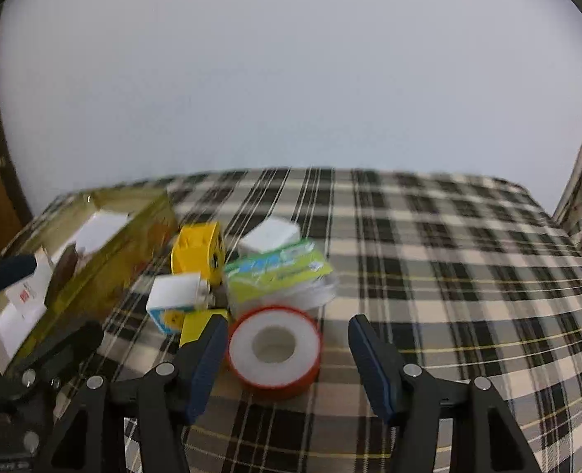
- Check which of the spot at pixel 408,295 and the spot at pixel 294,434 is farther from the camera.
- The spot at pixel 408,295.
- what's the gap in depth from the spot at pixel 484,222 to the spot at pixel 102,89
Use inches.
- ~2.9 inches.
- The spot at pixel 141,145 — depth? Use inches.
- ~15.8 inches.
- How far is the spot at pixel 141,145 away from the spot at pixel 408,295? Use inches.
- ~19.4 inches.
- In this picture, how far from the camera is the spot at pixel 470,373? Use inches.
- ~4.6 inches.
- Find the real distance, not the image one, between the spot at pixel 154,153 and the spot at pixel 484,222. Use inches.
- ~21.5 inches.
- The spot at pixel 154,153: less than 7.9 inches from camera? True or false?
- False.
